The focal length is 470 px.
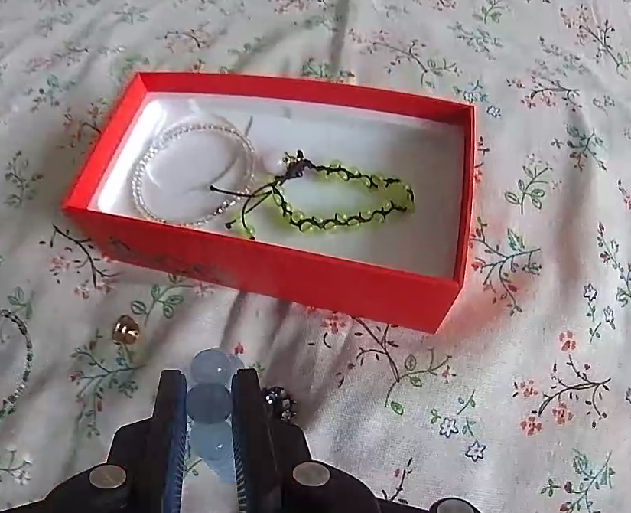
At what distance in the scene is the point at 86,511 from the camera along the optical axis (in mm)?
62

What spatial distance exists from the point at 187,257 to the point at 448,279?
0.118 m

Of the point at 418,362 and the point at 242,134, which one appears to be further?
the point at 242,134

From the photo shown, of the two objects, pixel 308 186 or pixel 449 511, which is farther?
pixel 308 186

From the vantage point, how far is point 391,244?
0.199 metres

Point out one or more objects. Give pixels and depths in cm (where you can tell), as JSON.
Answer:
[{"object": "lime green bracelet", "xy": [348, 200]}, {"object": "red box", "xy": [450, 285], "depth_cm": 16.9}, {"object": "flowered bedspread", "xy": [570, 145], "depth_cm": 26.9}, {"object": "pearl bracelet", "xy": [193, 165]}]

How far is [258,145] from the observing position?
0.758ft

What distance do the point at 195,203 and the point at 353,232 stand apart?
0.077 meters

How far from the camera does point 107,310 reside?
23.1 centimetres

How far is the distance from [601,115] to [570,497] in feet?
0.803

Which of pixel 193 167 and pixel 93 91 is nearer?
pixel 193 167

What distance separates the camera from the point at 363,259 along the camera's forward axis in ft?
0.648

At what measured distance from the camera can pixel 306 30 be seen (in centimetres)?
32.9

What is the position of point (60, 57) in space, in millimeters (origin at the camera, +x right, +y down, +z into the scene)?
(-206, -173, 329)

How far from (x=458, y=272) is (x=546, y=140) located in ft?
0.518

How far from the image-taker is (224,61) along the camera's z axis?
0.311 meters

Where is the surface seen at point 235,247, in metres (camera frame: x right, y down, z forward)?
(-0.032, -0.004, 0.188)

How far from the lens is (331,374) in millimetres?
210
